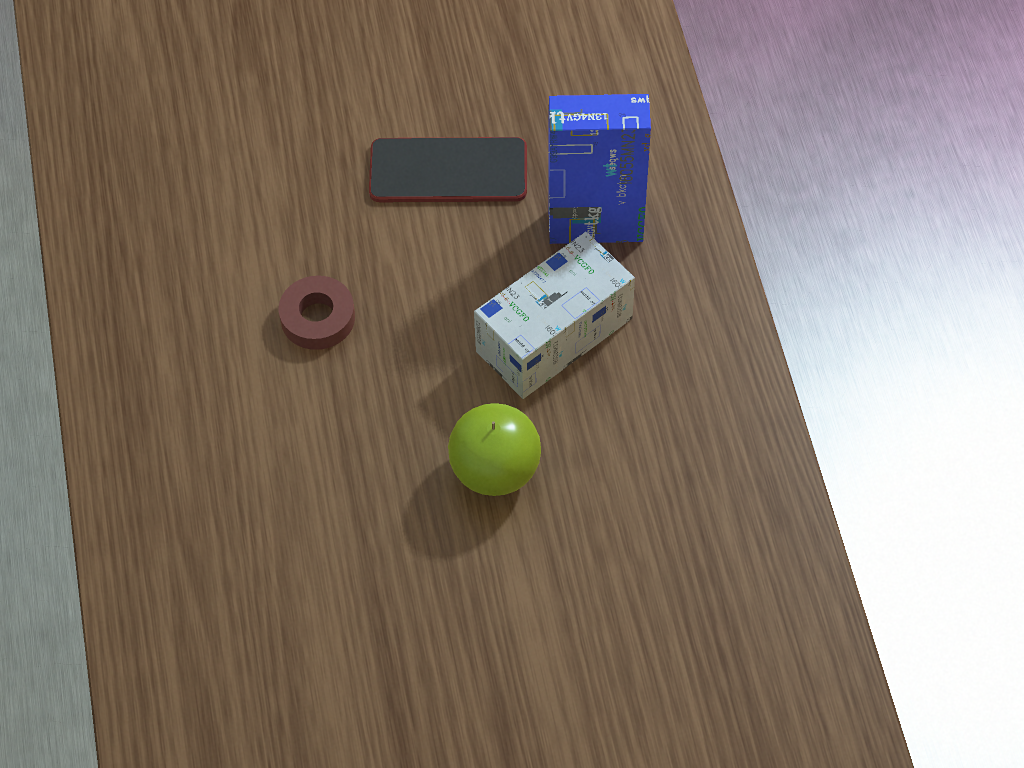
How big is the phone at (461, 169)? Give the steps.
Actual span ≈ 15.1 cm
Endpoints: (370, 169), (526, 169)
Span in the image = 526 - 370 = 156 px
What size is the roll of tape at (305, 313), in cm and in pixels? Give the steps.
Actual span ≈ 6.9 cm
Endpoints: (279, 313), (354, 313)
Span in the image = 354 - 279 = 75 px
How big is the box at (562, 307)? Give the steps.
Actual span ≈ 14.9 cm
Endpoints: (488, 362), (620, 265)
Span in the image = sqrt((620 - 488)^2 + (362 - 265)^2) = 164 px
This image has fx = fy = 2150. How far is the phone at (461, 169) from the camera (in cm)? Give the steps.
Depth = focal length * actual span / span in the image = 2150 * 15.1 / 156 = 208.1 cm
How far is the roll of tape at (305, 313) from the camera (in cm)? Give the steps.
Depth = focal length * actual span / span in the image = 2150 * 6.9 / 75 = 197.8 cm
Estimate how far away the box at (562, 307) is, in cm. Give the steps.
Depth = focal length * actual span / span in the image = 2150 * 14.9 / 164 = 195.3 cm
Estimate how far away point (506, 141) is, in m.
2.10
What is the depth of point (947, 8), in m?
3.15
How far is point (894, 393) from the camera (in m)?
2.82
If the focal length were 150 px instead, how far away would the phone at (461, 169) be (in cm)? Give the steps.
Depth = focal length * actual span / span in the image = 150 * 15.1 / 156 = 14.5 cm
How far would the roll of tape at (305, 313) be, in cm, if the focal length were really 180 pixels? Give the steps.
Depth = focal length * actual span / span in the image = 180 * 6.9 / 75 = 16.6 cm
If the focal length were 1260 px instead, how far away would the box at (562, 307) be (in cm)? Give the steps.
Depth = focal length * actual span / span in the image = 1260 * 14.9 / 164 = 114.5 cm
